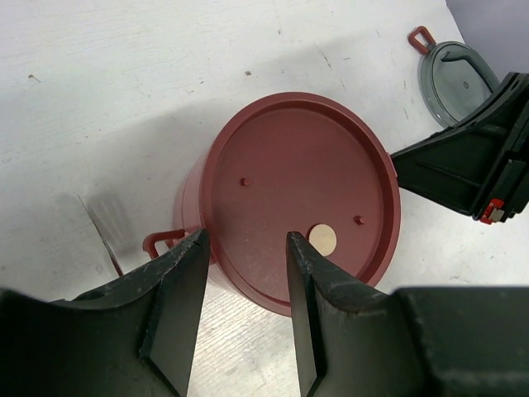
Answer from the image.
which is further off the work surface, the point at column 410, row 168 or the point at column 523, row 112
It's the point at column 523, row 112.
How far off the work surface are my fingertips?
The tips are 17.4 centimeters up.
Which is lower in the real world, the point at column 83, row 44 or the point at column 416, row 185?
The point at column 83, row 44 is lower.
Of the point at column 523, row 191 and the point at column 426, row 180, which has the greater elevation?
It's the point at column 523, row 191.
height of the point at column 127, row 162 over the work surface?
It's 0.0 centimeters up.
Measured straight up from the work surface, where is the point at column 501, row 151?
It's 17.9 centimeters up.
